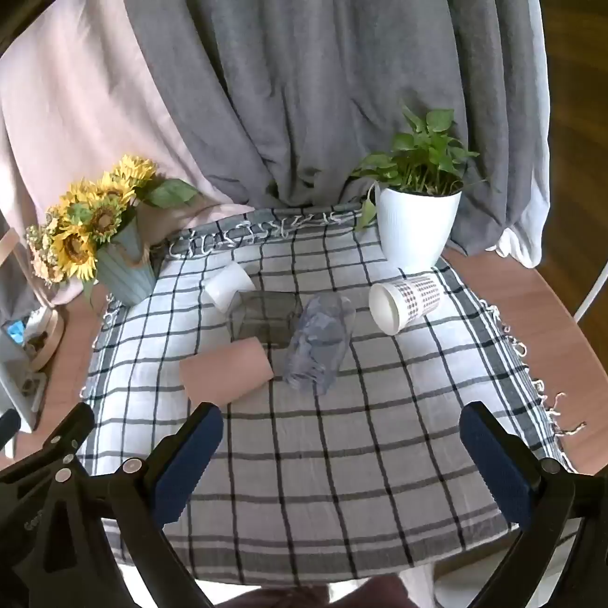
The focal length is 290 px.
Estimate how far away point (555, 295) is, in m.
0.45
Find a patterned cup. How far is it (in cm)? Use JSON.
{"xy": [406, 301], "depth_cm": 36.7}
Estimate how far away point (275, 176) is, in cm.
50.3
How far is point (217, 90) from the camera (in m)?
0.32
